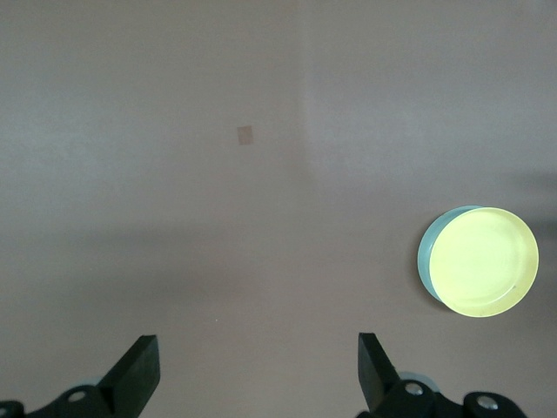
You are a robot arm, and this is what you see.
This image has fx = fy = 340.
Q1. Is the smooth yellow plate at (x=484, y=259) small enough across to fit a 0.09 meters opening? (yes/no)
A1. no

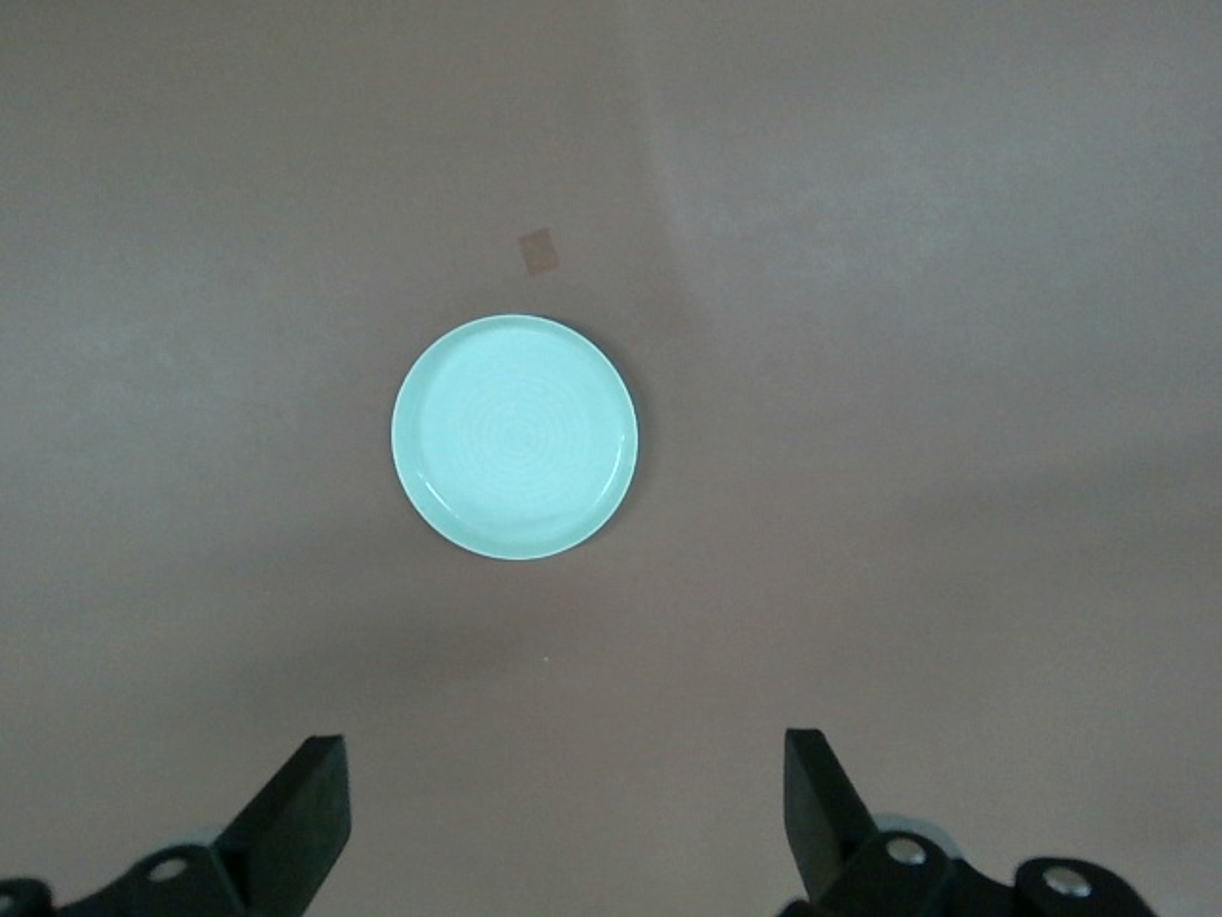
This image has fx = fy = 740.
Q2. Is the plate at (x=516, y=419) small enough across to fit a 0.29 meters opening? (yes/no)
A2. yes

